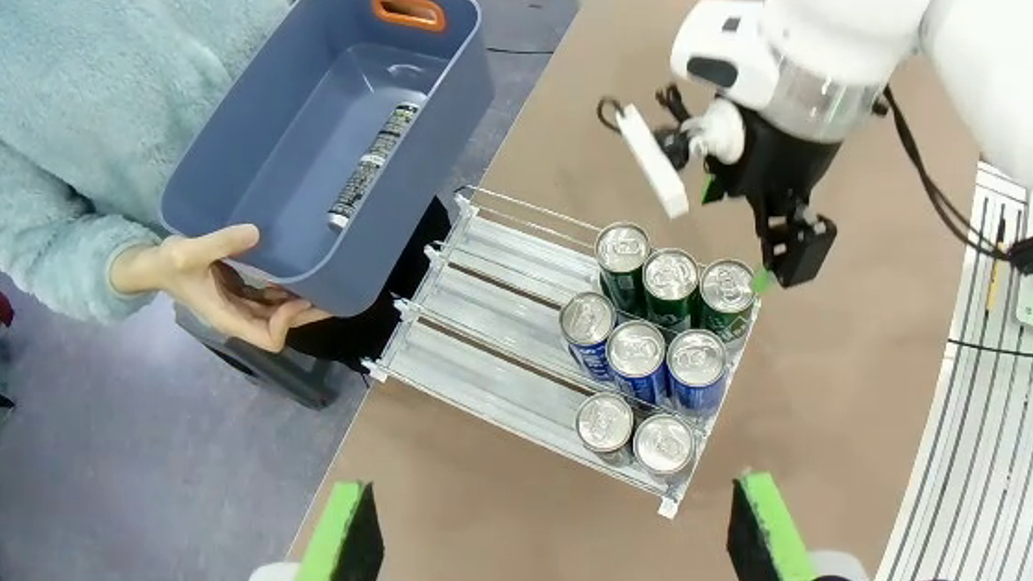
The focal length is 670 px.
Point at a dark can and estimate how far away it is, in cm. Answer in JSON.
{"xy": [637, 343], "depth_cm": 57.1}
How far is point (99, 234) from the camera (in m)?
0.502
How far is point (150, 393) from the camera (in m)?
1.859
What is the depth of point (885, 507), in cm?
59.9
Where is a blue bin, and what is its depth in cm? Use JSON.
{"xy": [271, 161], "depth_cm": 60.0}
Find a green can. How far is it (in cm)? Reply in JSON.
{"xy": [728, 282], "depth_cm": 57.7}
